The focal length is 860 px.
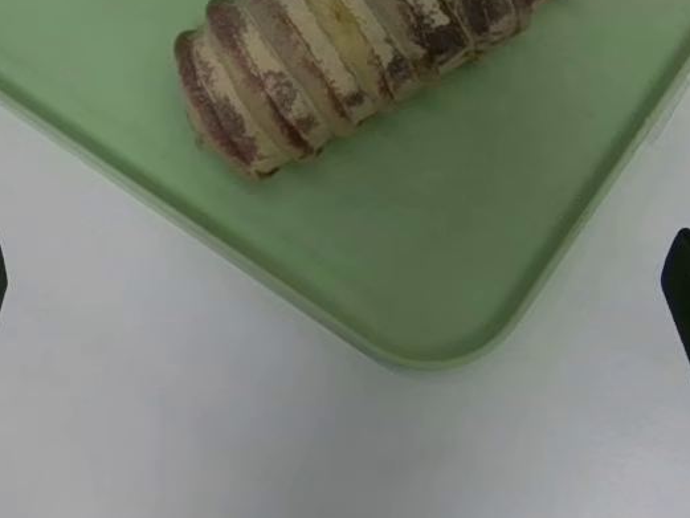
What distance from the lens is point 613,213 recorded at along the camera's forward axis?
0.304m

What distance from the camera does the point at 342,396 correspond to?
309 mm

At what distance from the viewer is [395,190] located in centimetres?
31.2

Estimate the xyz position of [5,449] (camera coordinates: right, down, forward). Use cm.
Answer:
(-13.3, 7.5, 32.3)

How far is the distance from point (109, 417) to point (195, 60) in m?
0.137

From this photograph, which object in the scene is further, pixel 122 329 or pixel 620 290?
pixel 122 329

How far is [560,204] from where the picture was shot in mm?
304

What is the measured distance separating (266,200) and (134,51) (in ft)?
0.264

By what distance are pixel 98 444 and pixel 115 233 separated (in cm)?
8.1

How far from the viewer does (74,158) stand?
33.2 cm

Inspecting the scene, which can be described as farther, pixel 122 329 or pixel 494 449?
pixel 122 329

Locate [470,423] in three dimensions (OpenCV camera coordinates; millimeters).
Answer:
(43, 57, 302)

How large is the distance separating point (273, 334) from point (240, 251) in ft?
0.109

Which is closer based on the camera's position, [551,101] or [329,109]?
[329,109]

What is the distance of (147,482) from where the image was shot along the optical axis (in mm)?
315

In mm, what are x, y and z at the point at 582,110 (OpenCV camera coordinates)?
(80, -51, 306)

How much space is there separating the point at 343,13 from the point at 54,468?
198 millimetres

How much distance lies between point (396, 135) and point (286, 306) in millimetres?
73

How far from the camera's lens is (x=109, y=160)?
1.075ft

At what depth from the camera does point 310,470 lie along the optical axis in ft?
1.008

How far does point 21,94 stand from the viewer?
1.101 feet
